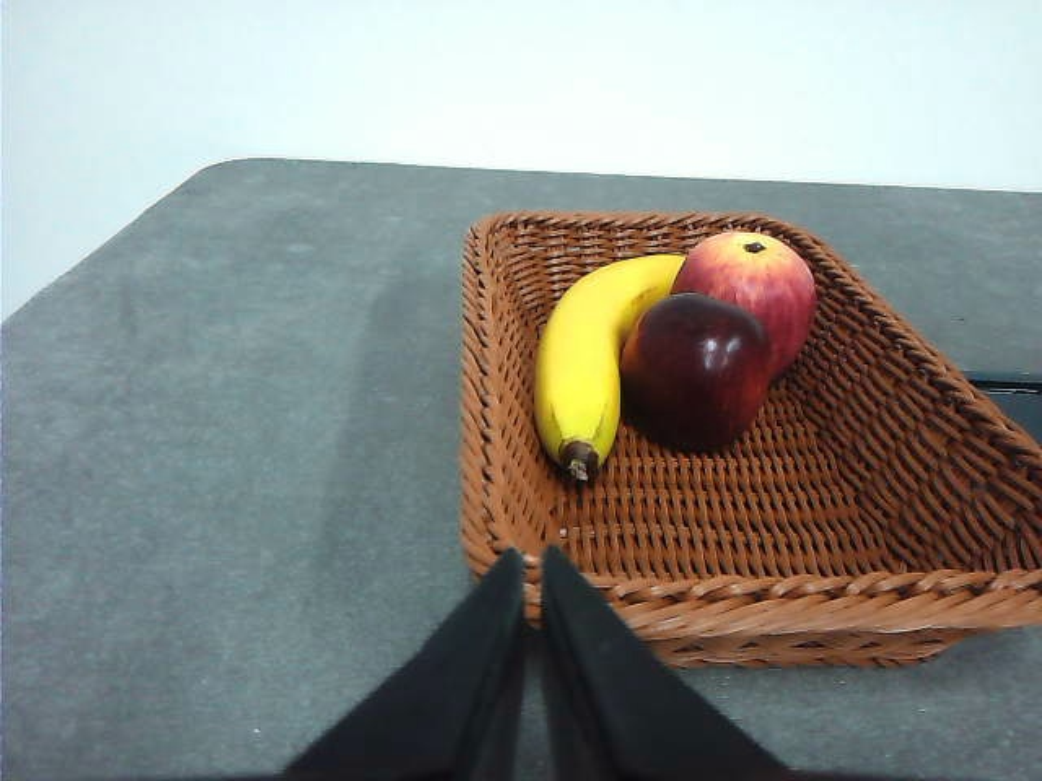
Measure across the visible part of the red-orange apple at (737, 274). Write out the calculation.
True size ≈ 6.8 cm
Edge pixels: (700, 242), (807, 335)
Size in pixels = √((807 - 700)² + (335 - 242)²) = 142 px
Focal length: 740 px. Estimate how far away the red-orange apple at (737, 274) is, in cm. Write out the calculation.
Distance = focal length × true size / size in pixels = 740 × 6.8 / 142 = 35.4 cm
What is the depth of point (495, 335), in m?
0.309
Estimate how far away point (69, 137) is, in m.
0.693
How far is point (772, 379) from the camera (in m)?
0.366
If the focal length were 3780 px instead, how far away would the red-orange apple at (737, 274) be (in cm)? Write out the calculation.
Distance = focal length × true size / size in pixels = 3780 × 6.8 / 142 = 181.0 cm
